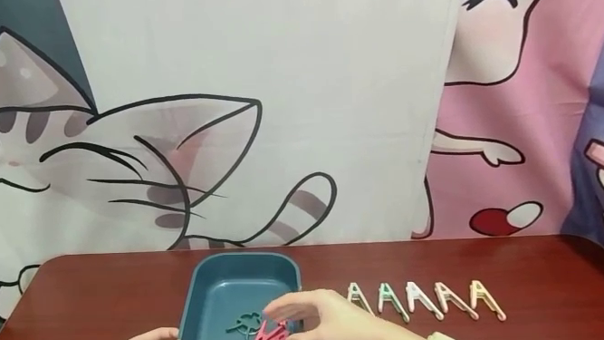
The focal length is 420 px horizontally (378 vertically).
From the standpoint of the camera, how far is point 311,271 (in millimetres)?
735

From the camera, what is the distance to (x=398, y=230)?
79.2 centimetres

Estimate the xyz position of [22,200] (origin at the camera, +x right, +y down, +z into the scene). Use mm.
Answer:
(-484, 57, 664)

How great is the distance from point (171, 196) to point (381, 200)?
360 mm

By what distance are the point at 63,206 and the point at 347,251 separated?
0.520 metres

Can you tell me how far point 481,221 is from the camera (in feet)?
2.607

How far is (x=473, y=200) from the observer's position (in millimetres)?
772

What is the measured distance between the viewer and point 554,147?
2.383ft

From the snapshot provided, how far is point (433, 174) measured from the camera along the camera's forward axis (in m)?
0.736

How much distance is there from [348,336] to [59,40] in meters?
0.554

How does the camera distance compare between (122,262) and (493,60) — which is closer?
(493,60)

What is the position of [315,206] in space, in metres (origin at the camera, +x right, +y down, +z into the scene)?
(0.021, 0.072, 0.744)

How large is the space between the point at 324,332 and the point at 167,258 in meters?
0.397

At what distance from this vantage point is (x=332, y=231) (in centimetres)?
78.2

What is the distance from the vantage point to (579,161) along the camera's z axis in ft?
2.458

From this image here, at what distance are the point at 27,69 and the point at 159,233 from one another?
0.367m

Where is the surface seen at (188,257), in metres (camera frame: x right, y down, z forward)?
(-0.213, 0.185, 0.765)

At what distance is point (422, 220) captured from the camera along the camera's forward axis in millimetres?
786

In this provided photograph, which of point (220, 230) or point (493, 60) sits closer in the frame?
point (493, 60)

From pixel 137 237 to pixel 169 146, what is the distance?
0.226m
